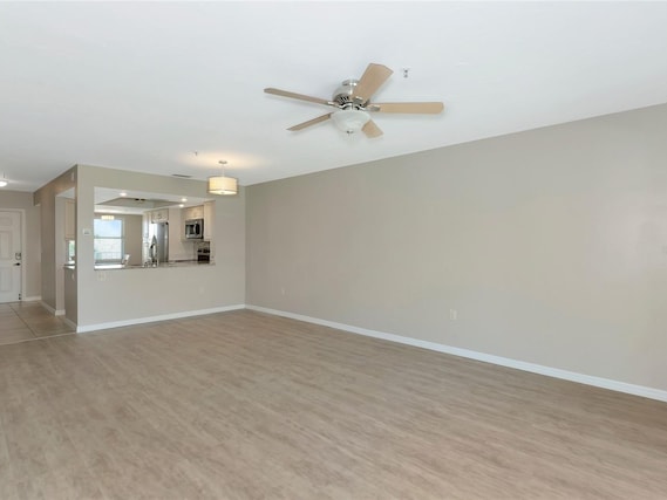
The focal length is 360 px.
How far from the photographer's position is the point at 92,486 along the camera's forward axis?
2042 mm

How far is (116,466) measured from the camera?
87.7 inches

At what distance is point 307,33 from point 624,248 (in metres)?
3.43

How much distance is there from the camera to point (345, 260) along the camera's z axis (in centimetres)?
584

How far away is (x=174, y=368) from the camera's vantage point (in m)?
3.99

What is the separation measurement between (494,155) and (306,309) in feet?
12.7

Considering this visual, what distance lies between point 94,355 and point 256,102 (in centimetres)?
366

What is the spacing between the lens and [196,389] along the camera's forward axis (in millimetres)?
3432

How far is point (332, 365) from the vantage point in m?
4.14

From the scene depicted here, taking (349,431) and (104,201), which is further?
(104,201)

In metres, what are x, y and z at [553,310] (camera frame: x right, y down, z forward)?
(2.32, 0.64, 3.85)

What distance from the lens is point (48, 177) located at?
657 centimetres

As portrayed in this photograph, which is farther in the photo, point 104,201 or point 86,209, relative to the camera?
point 104,201

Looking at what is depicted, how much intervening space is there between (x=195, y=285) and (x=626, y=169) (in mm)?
6634

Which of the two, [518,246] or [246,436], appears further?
[518,246]

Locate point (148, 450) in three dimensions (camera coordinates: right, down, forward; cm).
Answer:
(-124, 134, 241)

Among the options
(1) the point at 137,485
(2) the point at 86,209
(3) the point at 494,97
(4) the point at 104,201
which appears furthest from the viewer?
(4) the point at 104,201

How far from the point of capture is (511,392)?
11.2 feet

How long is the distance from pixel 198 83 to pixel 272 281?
4.72 m

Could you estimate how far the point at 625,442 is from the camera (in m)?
2.59

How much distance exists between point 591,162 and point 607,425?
94.7 inches

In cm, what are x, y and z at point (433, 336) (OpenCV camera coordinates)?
(131, 114, 480)

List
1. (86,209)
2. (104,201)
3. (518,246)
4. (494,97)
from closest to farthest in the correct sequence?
(494,97) < (518,246) < (86,209) < (104,201)
